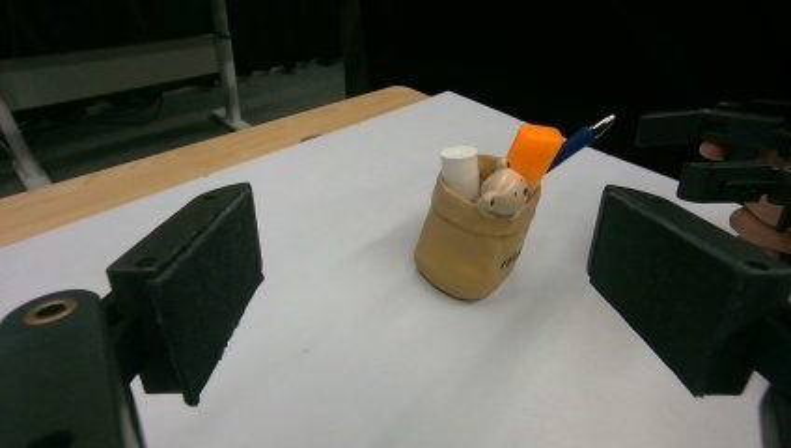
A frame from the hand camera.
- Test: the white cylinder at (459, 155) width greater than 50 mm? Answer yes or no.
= No.
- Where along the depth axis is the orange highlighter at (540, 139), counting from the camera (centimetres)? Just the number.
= 23.6
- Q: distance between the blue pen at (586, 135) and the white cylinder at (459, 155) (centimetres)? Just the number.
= 8.4
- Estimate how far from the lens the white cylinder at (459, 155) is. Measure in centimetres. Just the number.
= 26.0
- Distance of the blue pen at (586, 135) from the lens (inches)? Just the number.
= 10.3
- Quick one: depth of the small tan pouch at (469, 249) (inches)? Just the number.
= 10.6
